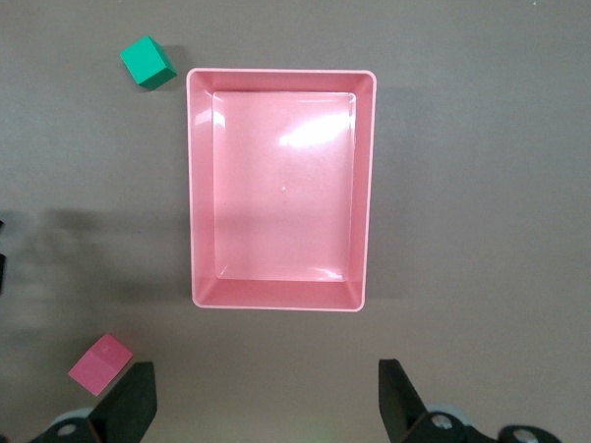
I need to know if the spot at pixel (x=479, y=270) is closer than 30 centimetres to the camera. (Y/N)
Answer: N
Give the pixel coordinates of the bin.
Answer: (x=201, y=187)
How far is the spot at pixel (x=158, y=12) from where the picture was taken? Say it as you would aloud.
Answer: fifty-six centimetres
